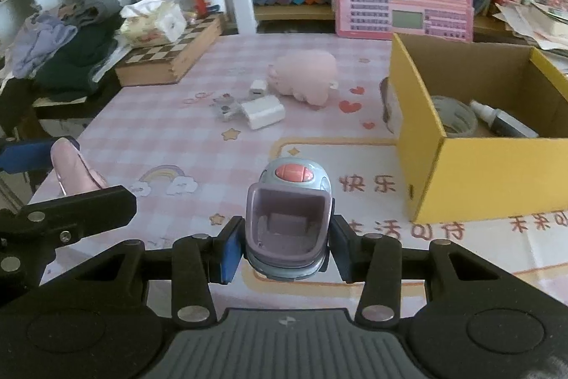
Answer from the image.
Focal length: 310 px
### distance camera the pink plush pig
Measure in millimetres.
It's roughly 436 mm from the lens.

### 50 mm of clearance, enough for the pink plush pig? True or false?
false

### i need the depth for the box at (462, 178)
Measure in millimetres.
I'd estimate 245 mm.

